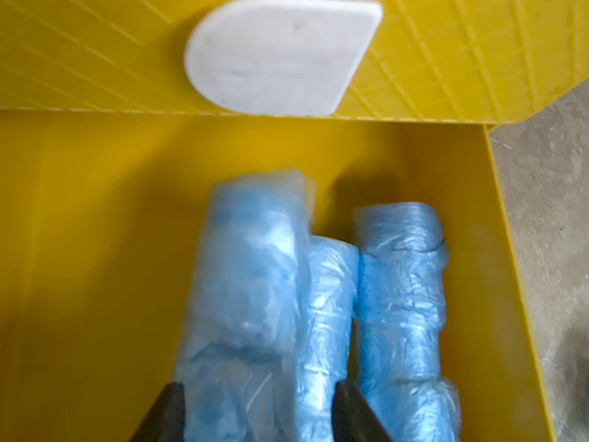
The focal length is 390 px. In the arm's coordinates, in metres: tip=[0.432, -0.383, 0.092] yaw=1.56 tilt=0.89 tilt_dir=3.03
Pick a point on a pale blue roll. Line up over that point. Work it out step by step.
Pale blue roll: pixel (234, 365)
Where the gripper would land: (261, 402)
Offset right in the image ~ -0.007 m
Offset up in the image ~ 0.008 m
Image right, in the arm's axes = (cos(yaw), sin(yaw)) = (cos(1.56), sin(1.56)) = (0.011, 1.000)
Image up, in the arm's axes = (-sin(yaw), cos(yaw)) = (-1.000, 0.011)
Move = offset right * image right + offset up * image up = -0.007 * (0.011, 1.000) + 0.008 * (-1.000, 0.011) = (-0.008, -0.007) m
New position = tip + move = (0.432, -0.383) + (-0.008, -0.007) = (0.424, -0.390) m
Distance to move = sqrt((-0.008)**2 + (-0.007)**2) = 0.011 m
Lined up already (within 0.02 m)? 0.011 < 0.02, so yes
